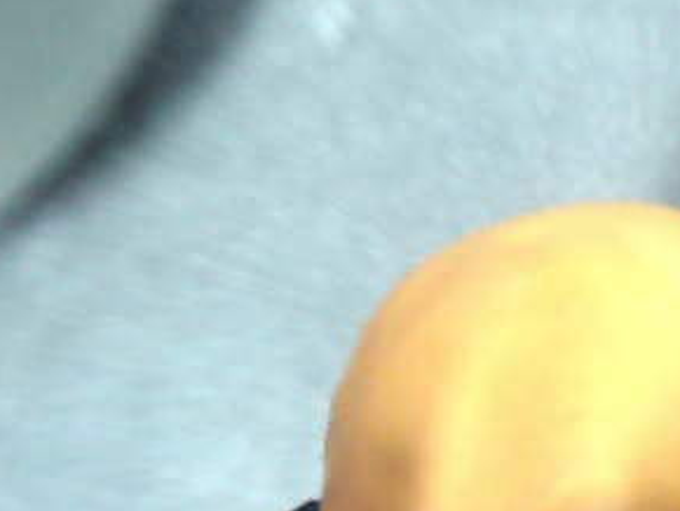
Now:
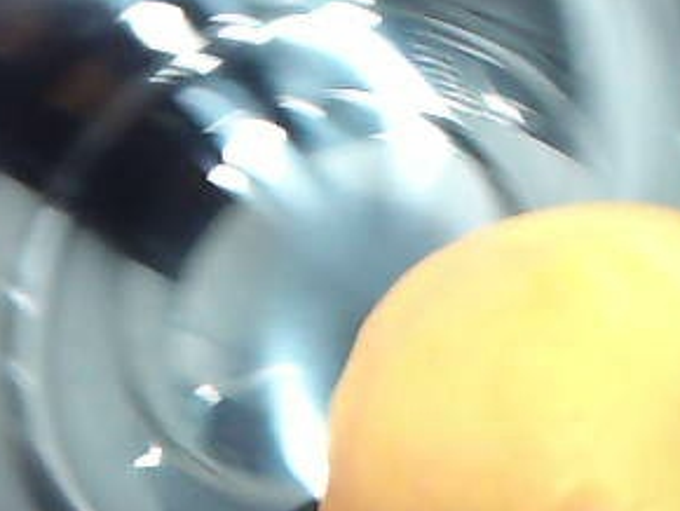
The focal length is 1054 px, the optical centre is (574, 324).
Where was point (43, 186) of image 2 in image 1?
out of view
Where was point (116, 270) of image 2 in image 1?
out of view
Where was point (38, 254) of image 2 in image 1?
out of view
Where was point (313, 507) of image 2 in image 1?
on the gripper
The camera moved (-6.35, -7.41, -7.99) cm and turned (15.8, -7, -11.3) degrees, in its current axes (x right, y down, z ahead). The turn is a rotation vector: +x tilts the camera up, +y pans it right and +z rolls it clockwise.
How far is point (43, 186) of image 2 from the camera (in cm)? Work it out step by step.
Same point in image 1: out of view, so can't triangulate
Depth by eye ≈ 32.3 cm
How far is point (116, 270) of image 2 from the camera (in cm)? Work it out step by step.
Same point in image 1: out of view, so can't triangulate
Depth by eye ≈ 33.7 cm
